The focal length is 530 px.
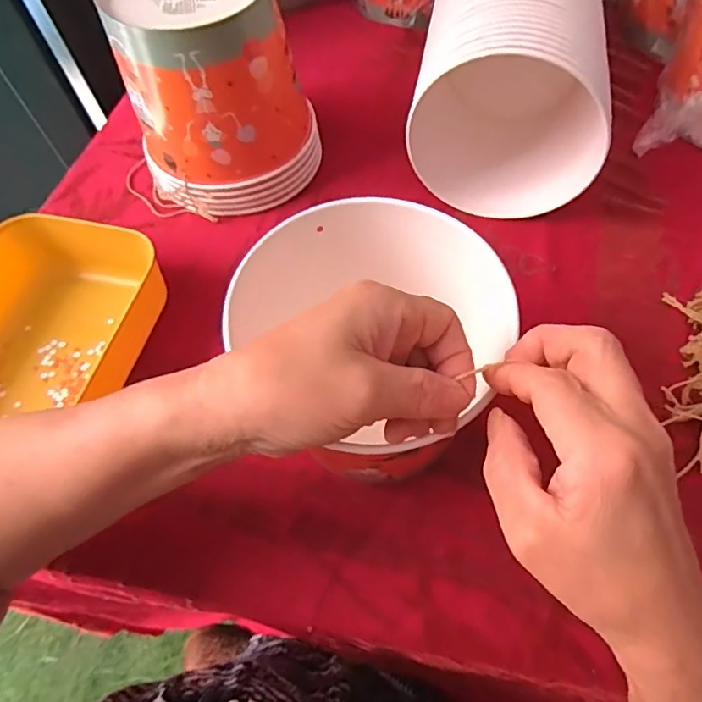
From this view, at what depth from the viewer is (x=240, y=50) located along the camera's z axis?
41.2 centimetres

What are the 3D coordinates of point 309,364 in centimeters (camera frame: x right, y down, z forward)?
(-1.5, 0.5, 20.6)

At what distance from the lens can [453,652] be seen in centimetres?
33.6

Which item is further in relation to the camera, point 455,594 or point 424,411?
point 455,594

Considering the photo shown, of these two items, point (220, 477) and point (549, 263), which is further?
point (549, 263)

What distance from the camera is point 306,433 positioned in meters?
0.213

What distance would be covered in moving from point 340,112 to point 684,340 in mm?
429

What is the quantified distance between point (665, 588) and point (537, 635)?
0.536ft

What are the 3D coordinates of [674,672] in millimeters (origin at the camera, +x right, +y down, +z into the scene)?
(123, 122, 190)

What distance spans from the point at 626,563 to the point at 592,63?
0.386 m

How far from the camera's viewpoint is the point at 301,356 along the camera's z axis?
8.22 inches

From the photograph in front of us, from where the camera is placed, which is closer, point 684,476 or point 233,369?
point 233,369

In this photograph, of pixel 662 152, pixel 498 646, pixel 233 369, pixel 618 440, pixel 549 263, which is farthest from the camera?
pixel 662 152

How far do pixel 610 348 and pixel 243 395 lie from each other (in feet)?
0.507

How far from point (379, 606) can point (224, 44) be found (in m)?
0.419

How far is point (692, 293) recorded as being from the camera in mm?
438

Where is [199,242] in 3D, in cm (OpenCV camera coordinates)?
(-14.7, -10.7, 53.4)

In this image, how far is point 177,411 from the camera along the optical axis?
0.223m

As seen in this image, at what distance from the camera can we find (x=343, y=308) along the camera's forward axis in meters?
0.217

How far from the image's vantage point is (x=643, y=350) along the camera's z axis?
41.6 cm

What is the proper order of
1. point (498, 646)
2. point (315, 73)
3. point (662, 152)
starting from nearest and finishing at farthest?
point (498, 646), point (662, 152), point (315, 73)

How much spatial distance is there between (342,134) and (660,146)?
1.116 ft

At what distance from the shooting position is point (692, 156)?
520 millimetres
